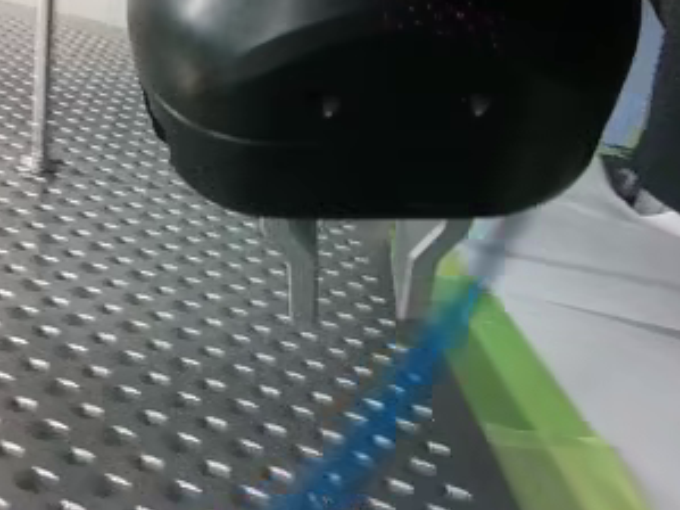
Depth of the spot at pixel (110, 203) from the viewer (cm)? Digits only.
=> 35.1
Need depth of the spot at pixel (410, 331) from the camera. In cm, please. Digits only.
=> 31.6
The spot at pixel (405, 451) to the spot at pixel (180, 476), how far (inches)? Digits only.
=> 3.1
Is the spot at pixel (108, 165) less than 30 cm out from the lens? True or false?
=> False
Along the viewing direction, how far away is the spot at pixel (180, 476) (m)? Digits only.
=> 0.203
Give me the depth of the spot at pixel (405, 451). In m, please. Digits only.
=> 0.240
